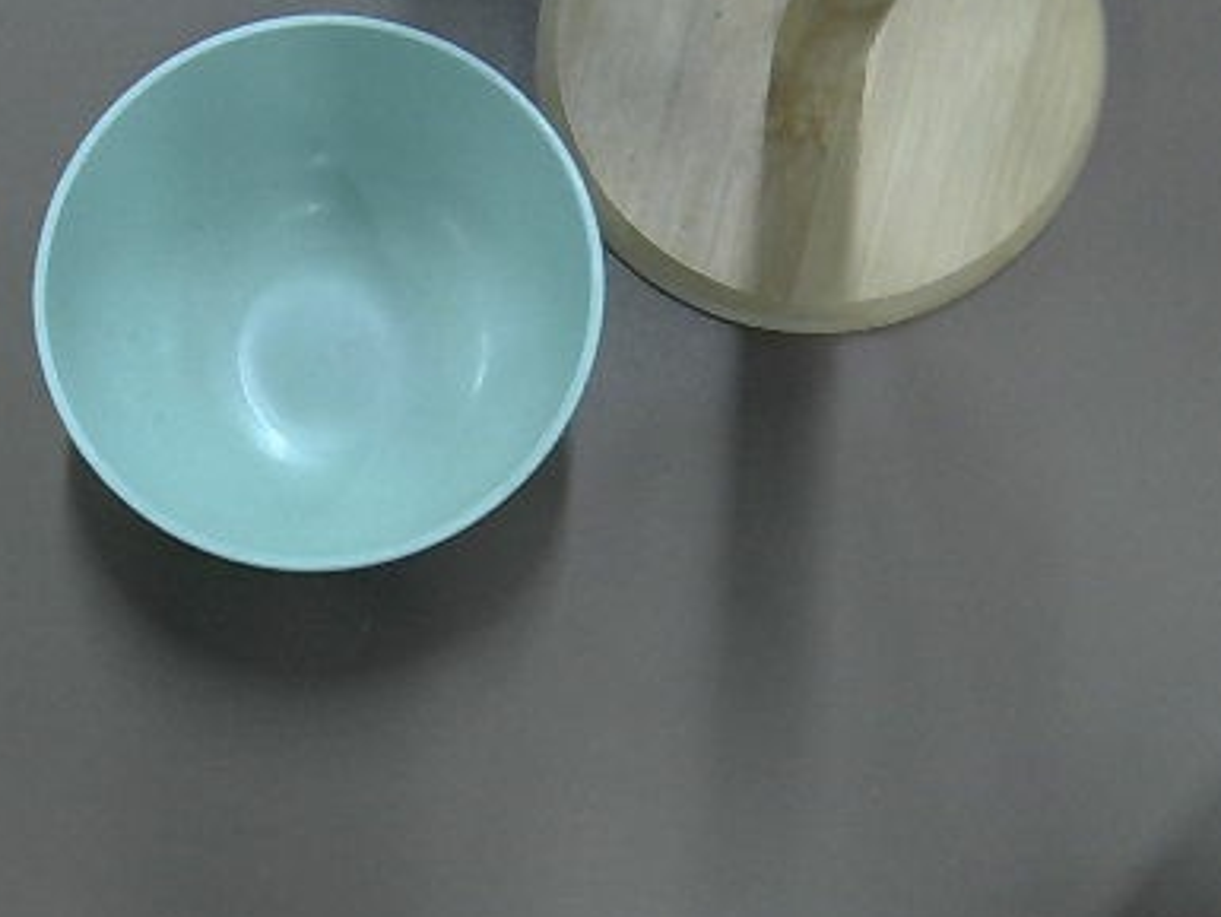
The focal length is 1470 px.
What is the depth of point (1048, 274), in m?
0.393
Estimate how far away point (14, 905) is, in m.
0.390
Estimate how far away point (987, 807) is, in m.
0.380
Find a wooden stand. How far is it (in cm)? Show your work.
Pixel: (826, 77)
Endpoints: (547, 99), (1098, 99)
Size in pixels = 1098 - 547 = 551 px
Physical size ≈ 14.6 cm
Distance = focal length · physical size / size in pixels = 1470 · 14.6 / 551 = 39.0 cm
